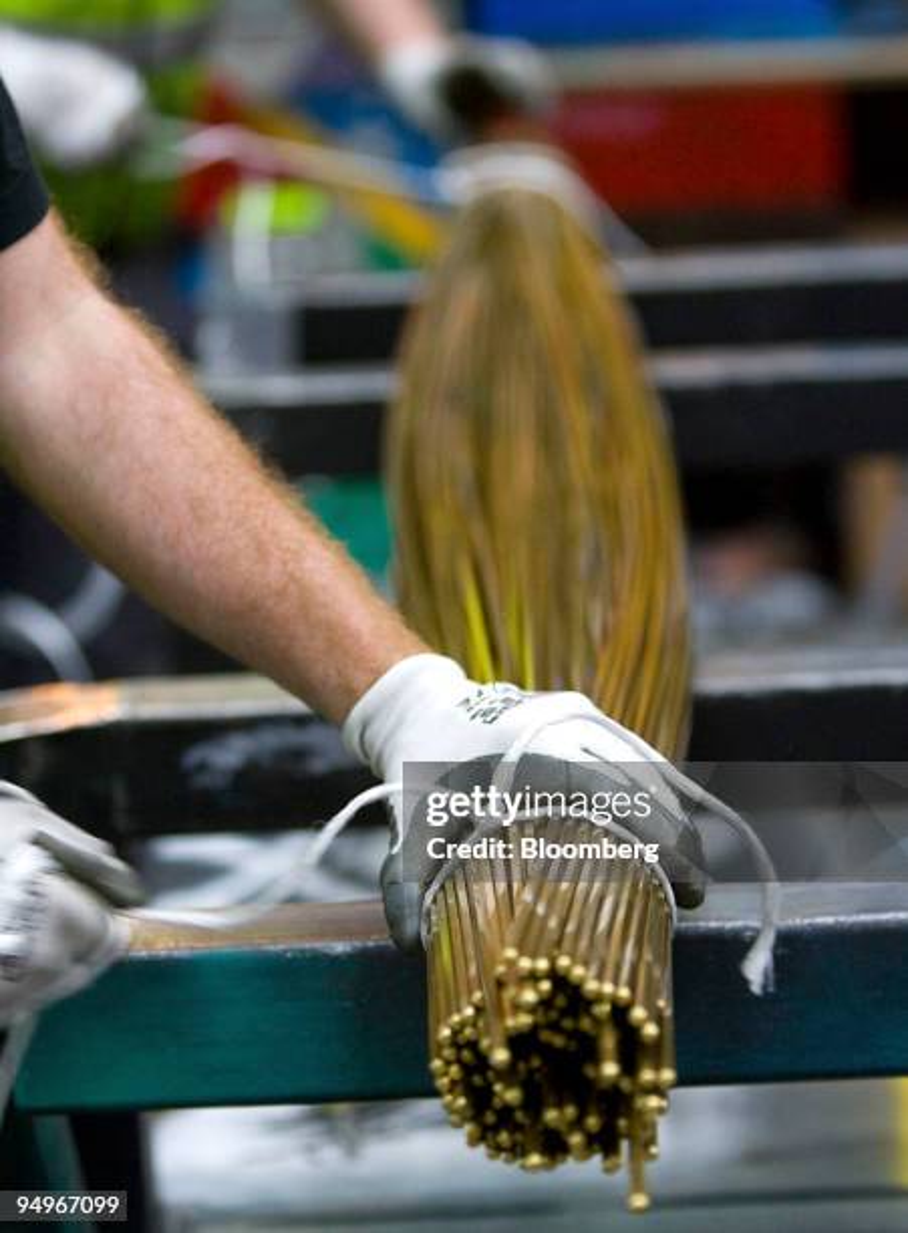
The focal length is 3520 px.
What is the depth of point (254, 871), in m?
2.464
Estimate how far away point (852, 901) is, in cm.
186.2
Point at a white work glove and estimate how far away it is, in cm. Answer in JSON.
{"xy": [474, 756], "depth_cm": 183.2}
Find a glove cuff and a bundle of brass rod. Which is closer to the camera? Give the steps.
Glove cuff: at (399, 710), depth ≈ 189.8 cm
Bundle of brass rod: at (542, 615), depth ≈ 231.7 cm
Comparison: 189.8 < 231.7
Closer to the camera: glove cuff
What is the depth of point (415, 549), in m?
2.585
